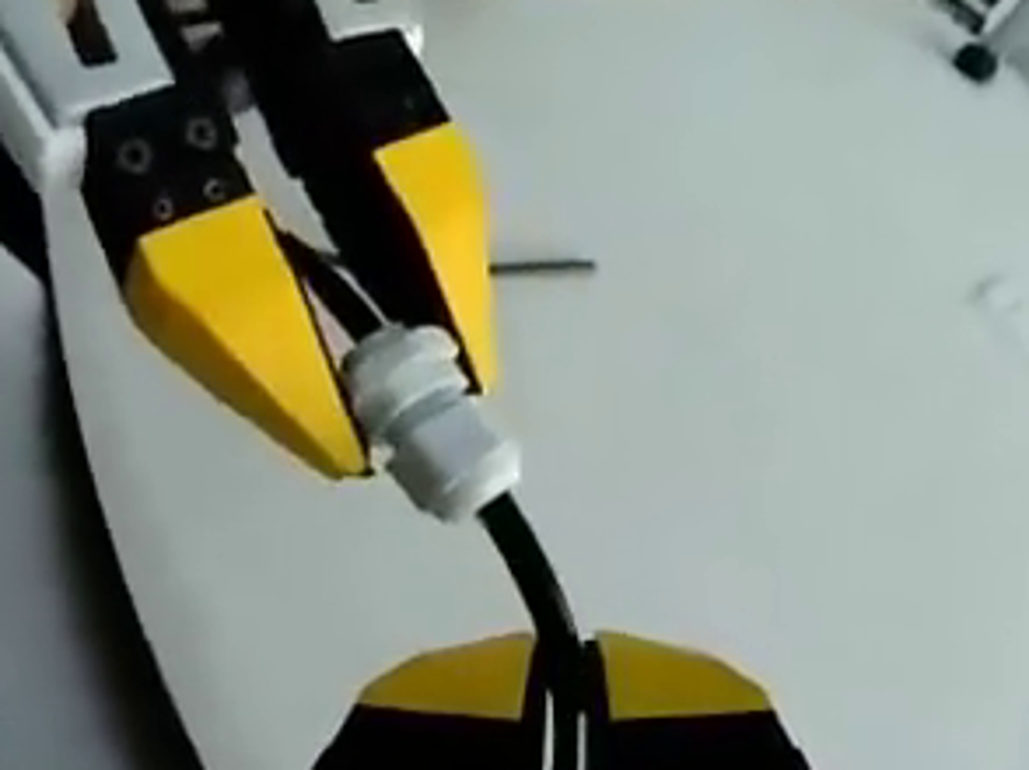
The real-world width of the gland near (x=432, y=411) is close to 19 mm.
The object referred to as the gland near (x=432, y=411) is roughly 32 mm long.
